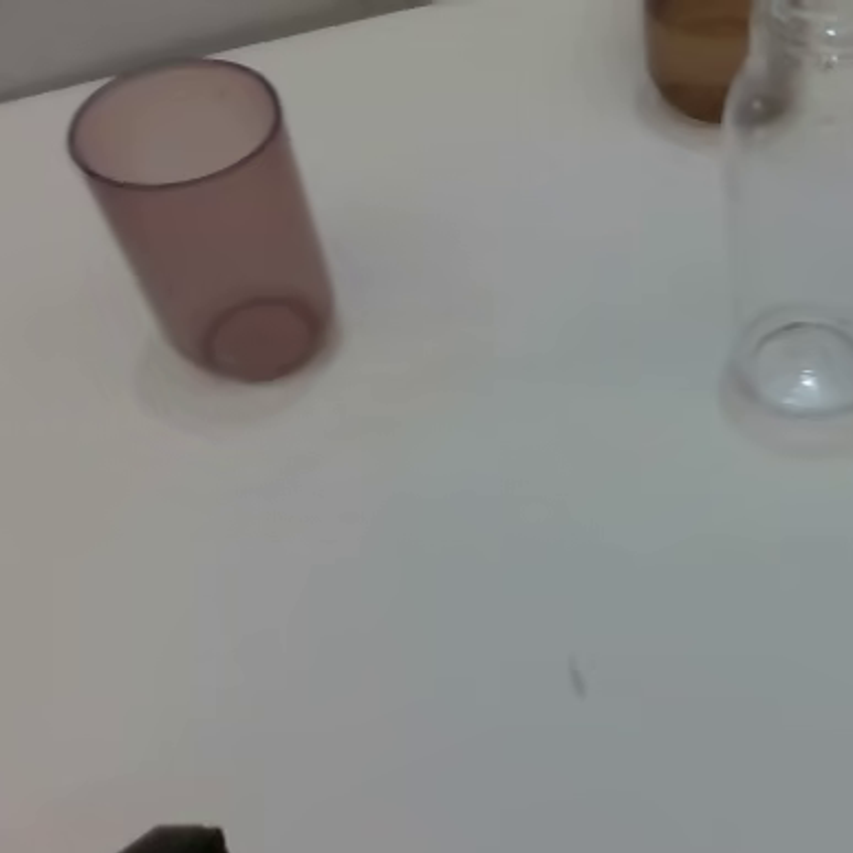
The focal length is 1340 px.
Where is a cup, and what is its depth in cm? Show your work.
Position in the image: (179, 144)
Edges: (158, 68), (245, 380)
Size in the image = sqrt((245 - 158)^2 + (380 - 68)^2) = 324 px
Physical size ≈ 10.6 cm
Depth = focal length * physical size / size in the image = 1340 * 10.6 / 324 = 43.8 cm
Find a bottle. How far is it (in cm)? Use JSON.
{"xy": [829, 309], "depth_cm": 44.9}
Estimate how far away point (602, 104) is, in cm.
58.5
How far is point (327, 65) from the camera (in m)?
0.616
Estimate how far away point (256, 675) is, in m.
0.404
